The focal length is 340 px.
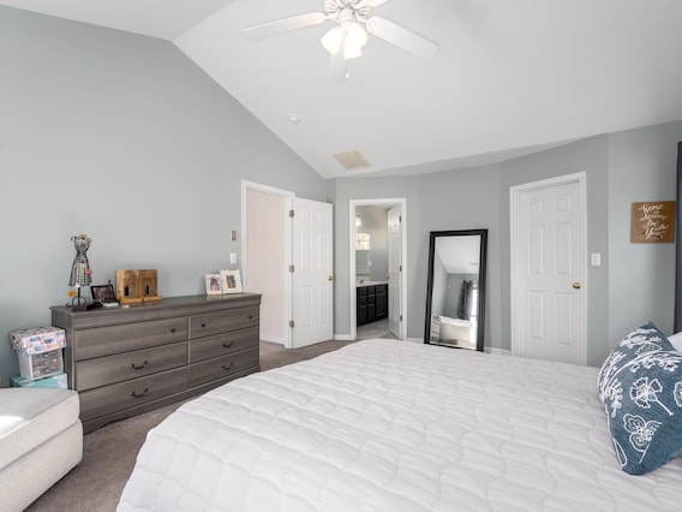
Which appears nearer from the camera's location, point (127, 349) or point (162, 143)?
point (127, 349)

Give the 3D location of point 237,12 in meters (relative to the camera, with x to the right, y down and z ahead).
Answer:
(-0.87, -2.05, 2.88)

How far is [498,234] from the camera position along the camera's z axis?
413cm

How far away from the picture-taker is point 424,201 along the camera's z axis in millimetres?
4670

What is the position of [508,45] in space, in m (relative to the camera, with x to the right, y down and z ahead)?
(1.30, -1.63, 2.62)

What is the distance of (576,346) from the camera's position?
3461mm

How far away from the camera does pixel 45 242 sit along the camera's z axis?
8.31ft

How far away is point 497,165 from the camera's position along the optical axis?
4151 mm

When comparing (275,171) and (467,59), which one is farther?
(275,171)

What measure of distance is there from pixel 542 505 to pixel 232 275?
338cm

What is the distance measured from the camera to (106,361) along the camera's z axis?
2.40 m

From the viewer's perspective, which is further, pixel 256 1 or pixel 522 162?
pixel 522 162

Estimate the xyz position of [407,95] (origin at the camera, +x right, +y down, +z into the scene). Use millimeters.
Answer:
(655, -1566, 3318)

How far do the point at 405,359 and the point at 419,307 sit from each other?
2870 mm

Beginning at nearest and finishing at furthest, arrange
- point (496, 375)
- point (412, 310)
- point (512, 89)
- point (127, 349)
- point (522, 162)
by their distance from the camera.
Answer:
point (496, 375) → point (127, 349) → point (512, 89) → point (522, 162) → point (412, 310)

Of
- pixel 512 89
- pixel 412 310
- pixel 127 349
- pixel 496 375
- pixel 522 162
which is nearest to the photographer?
pixel 496 375

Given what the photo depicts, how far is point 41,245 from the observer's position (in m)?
2.51

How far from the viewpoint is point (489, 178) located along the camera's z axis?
421 cm

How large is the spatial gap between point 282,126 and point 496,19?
254cm

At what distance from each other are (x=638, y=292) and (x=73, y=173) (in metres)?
4.84

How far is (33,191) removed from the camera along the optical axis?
2479 mm

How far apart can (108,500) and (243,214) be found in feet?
9.22

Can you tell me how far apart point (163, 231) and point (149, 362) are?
1.23 m
